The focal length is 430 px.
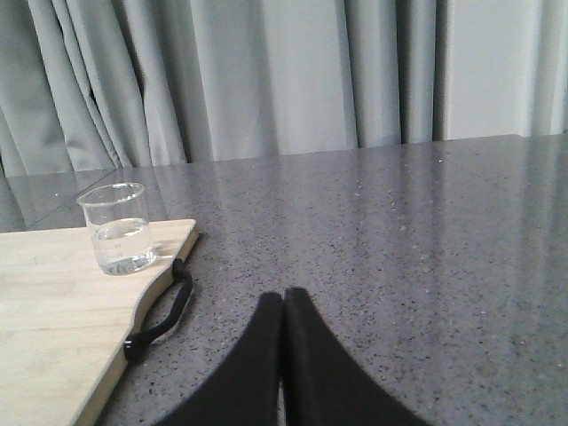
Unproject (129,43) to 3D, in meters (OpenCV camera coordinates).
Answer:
(-0.258, -0.261, 0.715)

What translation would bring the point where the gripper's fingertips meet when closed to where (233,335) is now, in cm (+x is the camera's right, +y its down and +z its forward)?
(-3.5, 5.3, 16.3)

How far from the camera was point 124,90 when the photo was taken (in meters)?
0.722

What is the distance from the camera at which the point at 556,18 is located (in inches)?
25.19

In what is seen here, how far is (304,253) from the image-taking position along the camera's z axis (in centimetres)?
38.3

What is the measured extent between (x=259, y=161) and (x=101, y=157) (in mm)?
277

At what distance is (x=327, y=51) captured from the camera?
681 mm

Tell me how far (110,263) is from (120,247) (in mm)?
14

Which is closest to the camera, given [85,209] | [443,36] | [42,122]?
[85,209]

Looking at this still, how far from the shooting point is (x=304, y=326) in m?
0.093

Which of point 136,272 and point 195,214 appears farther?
point 195,214

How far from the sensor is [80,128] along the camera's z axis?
0.730 metres

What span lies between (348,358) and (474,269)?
0.280 meters

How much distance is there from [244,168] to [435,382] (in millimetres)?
504

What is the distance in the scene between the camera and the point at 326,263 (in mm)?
361

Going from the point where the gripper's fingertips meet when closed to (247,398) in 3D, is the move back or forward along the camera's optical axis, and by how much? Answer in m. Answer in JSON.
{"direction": "back", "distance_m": 0.048}

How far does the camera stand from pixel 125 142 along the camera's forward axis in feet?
2.448

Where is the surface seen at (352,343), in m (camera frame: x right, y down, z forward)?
(0.039, 0.084, 0.262)

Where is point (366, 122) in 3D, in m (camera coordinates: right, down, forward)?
(0.132, -0.138, 0.731)

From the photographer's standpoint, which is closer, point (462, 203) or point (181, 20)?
point (462, 203)

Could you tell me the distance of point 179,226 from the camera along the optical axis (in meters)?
0.423

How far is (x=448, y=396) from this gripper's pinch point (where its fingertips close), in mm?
143

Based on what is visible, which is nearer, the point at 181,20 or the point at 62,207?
the point at 62,207

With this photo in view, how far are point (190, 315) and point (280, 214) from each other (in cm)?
19.4

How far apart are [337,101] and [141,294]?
1.628ft

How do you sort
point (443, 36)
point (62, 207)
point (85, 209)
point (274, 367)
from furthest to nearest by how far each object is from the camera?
point (443, 36), point (62, 207), point (85, 209), point (274, 367)

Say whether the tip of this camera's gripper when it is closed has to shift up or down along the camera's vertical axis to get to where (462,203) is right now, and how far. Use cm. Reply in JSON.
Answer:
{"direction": "up", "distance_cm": 3.2}
